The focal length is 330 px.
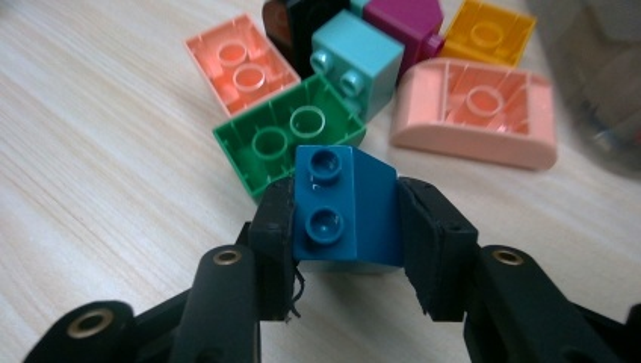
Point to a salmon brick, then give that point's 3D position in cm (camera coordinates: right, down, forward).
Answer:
[241, 64], at (-3.3, -4.9, 13.7)

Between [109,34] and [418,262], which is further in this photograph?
[109,34]

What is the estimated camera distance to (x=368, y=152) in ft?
0.47

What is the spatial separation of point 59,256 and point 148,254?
3.6 cm

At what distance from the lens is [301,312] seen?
0.384ft

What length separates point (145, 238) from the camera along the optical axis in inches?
5.14

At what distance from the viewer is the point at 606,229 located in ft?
0.41

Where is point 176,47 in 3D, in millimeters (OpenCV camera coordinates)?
(-75, -70, 172)

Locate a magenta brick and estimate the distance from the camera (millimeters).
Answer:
(405, 23), 129 millimeters

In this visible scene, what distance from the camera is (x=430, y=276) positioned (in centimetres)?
7.4

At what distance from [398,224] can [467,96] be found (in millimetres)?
66

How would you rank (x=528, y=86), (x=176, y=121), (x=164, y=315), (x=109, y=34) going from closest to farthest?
(x=164, y=315), (x=528, y=86), (x=176, y=121), (x=109, y=34)

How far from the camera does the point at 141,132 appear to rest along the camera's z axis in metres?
0.15

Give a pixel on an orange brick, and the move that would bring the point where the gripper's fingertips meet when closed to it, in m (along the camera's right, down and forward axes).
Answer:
(487, 29), offset (0.064, -0.072, 0.029)

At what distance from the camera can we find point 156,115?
0.15m

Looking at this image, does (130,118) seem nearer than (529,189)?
No

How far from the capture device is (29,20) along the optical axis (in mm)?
184

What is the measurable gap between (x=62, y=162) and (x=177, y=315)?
125 millimetres

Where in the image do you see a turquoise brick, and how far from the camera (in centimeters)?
(357, 61), 12.3 centimeters

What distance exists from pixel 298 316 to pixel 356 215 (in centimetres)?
5.1

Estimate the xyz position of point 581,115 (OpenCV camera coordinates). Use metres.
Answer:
(0.116, -0.029, 0.145)

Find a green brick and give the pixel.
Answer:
[292, 139]

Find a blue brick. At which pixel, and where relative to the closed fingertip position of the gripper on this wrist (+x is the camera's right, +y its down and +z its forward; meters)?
(345, 207), offset (-0.002, 0.000, -0.031)
